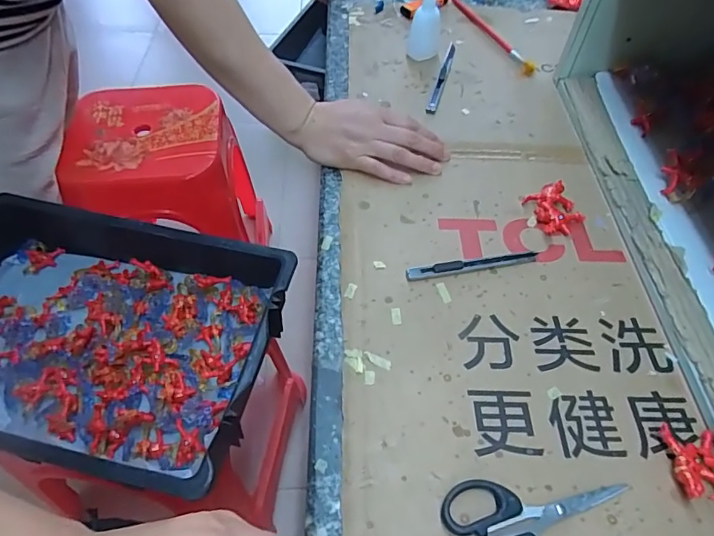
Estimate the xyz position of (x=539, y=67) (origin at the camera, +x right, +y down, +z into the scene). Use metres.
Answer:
(0.242, -0.266, 0.645)

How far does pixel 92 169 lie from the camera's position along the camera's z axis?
34.72 inches

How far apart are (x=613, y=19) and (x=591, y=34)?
0.084 ft

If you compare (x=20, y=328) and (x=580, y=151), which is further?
(x=20, y=328)

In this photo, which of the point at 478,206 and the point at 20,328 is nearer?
the point at 478,206

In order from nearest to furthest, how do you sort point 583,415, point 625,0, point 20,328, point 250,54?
point 583,415 < point 250,54 < point 625,0 < point 20,328

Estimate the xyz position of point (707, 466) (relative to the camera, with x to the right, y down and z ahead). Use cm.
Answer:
(24.5, 13.8, 33.9)

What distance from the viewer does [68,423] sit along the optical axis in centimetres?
57.5

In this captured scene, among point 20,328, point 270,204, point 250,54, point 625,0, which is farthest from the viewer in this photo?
point 270,204

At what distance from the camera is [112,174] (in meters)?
0.870

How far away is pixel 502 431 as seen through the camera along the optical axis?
356 millimetres

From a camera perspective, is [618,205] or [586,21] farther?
[586,21]

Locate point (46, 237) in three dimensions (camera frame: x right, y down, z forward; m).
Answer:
(-0.465, -0.045, 0.725)

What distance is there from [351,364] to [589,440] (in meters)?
0.185

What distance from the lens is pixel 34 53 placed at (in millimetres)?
749

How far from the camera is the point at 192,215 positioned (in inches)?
36.87

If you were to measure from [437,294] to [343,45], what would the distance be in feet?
1.395

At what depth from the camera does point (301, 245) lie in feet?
4.910

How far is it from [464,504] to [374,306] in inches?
6.60

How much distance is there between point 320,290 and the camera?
1.426 ft

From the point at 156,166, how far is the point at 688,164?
81.0 centimetres

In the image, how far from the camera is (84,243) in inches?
28.61

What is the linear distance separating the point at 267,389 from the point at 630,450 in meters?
0.924
